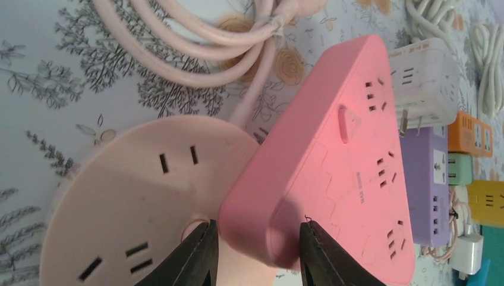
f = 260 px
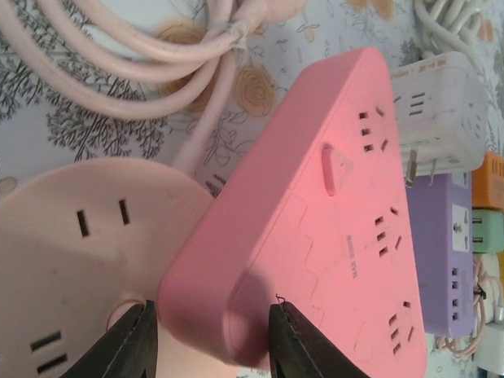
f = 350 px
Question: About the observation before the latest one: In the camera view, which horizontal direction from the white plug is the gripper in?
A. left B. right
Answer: A

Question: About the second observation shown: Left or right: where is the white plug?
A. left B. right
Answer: B

